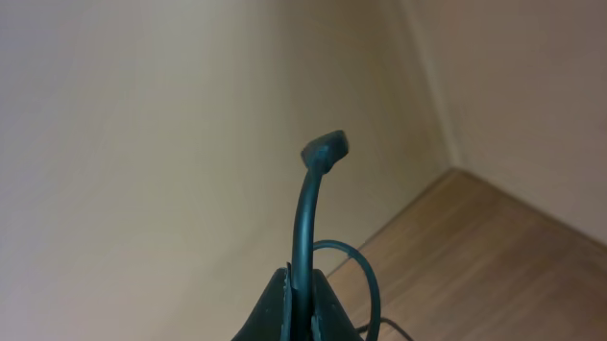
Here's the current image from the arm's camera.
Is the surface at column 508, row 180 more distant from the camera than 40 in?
No
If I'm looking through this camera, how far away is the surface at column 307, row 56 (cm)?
Roughly 45.4 cm
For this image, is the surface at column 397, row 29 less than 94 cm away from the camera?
Yes
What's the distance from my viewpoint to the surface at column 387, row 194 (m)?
Roughly 0.653 m
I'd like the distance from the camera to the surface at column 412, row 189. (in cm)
Roughly 67.8 cm
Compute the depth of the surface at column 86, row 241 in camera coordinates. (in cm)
Roughly 44.8 cm
